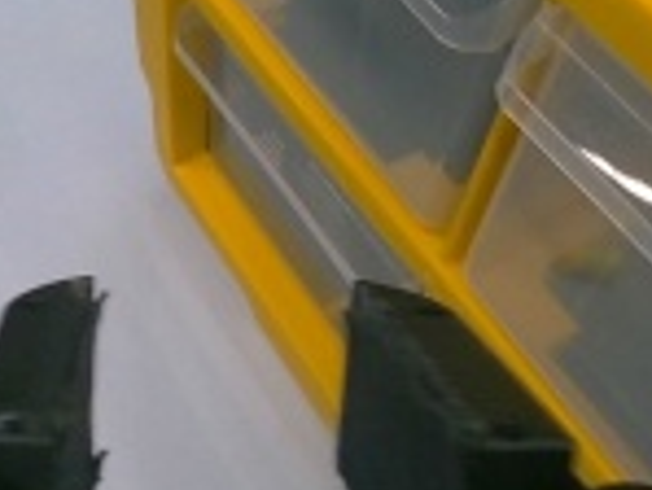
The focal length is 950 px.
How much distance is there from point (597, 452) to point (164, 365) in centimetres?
17.1

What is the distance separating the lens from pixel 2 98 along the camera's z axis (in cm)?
40.0

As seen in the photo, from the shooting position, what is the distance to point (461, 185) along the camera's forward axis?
0.215m

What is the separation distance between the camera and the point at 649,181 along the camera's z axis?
16.0cm

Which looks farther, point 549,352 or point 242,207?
point 242,207

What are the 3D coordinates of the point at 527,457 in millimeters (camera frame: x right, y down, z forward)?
(15, 16, 77)

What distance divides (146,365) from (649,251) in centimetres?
22.0

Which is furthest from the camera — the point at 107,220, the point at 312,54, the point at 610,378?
the point at 107,220

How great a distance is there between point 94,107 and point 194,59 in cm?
12.3

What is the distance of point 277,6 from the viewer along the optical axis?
256mm

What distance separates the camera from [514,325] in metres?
0.223

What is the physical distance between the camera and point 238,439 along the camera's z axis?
33.1cm

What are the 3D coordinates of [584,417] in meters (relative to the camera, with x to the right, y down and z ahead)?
(0.053, 0.037, 0.215)

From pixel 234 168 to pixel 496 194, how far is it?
15.8 centimetres

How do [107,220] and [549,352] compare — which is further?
[107,220]

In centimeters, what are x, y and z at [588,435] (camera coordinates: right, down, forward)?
(5.4, 4.1, 21.7)

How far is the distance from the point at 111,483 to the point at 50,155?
0.145 metres

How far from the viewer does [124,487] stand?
31.6 cm

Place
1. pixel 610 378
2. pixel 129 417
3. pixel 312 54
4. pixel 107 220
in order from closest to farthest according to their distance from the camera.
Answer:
pixel 610 378
pixel 312 54
pixel 129 417
pixel 107 220

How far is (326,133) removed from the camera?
0.254m

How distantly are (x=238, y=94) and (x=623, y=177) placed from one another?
0.146 metres

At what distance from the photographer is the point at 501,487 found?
0.077m

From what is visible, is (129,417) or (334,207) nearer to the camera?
(334,207)
